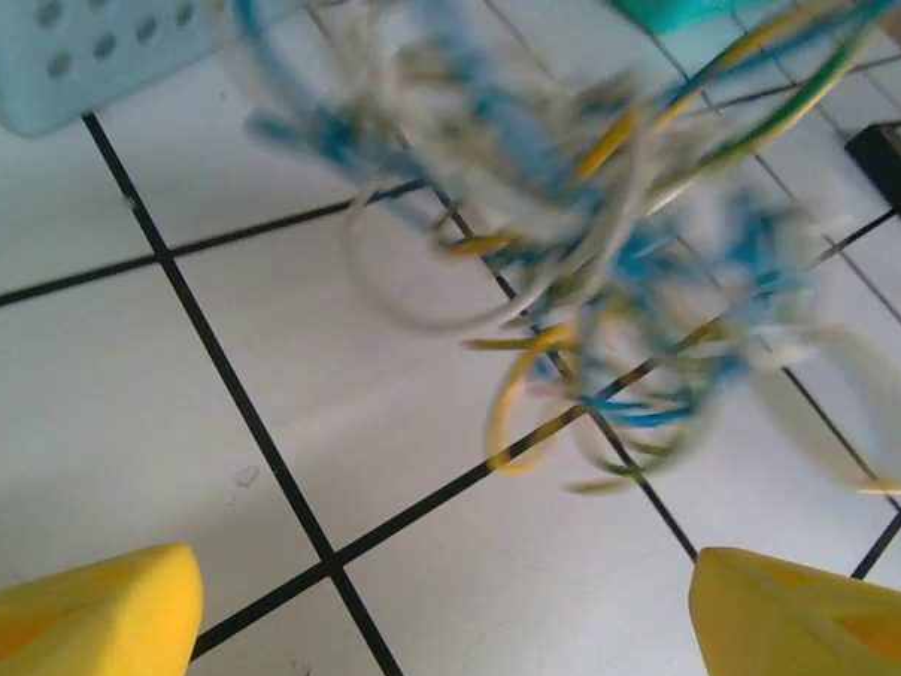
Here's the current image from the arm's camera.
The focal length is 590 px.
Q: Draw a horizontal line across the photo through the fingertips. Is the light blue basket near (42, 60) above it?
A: Yes.
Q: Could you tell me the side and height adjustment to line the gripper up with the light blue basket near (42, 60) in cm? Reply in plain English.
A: Centering the claw on the light blue basket near (42, 60) means moving it 10.4 cm left and 7.5 cm up.
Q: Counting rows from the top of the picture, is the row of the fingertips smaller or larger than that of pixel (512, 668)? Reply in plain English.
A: The row number is smaller for the fingertips.
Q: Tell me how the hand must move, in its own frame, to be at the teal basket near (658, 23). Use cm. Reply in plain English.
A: The hand-frame displacement from the fingertips to the teal basket near (658, 23) is 12.1 cm right, 9.6 cm up and 30.8 cm forward.
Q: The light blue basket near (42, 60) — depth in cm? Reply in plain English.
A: From the look of it, the light blue basket near (42, 60) is 15.2 cm from the camera.
